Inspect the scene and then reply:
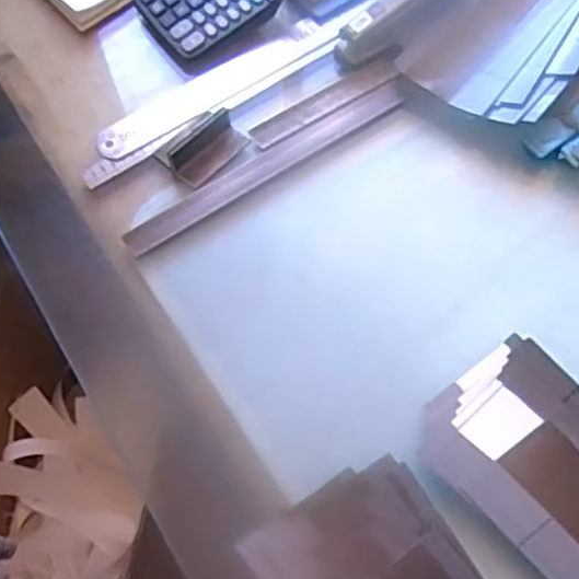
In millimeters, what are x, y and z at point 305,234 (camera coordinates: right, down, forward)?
(14, -48, 619)

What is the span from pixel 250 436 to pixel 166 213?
0.213m

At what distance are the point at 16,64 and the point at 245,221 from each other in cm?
33.0

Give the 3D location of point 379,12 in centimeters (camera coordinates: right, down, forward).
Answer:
(8.6, -26.5, 67.8)

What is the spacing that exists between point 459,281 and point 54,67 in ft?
1.552

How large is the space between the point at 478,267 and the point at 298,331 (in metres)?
0.160

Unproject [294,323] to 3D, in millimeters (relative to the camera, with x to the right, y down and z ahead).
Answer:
(4, 28, 584)

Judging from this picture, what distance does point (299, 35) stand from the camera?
717 millimetres

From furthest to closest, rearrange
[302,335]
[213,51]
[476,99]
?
[213,51] > [476,99] > [302,335]

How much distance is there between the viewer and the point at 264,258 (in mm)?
608

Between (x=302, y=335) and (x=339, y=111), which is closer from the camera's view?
(x=302, y=335)

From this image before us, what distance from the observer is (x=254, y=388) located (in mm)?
558

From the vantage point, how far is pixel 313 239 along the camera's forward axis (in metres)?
0.617

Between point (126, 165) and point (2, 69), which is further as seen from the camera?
point (2, 69)

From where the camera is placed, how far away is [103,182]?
25.49 inches

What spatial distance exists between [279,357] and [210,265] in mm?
102

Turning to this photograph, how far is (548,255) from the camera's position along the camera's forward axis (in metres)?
0.599

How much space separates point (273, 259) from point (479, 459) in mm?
232

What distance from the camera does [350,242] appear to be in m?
0.615

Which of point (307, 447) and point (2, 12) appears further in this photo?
point (2, 12)

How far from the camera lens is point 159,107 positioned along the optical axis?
0.684 m

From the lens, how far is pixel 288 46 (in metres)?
0.714

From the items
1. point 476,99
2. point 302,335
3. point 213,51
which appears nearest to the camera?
point 302,335
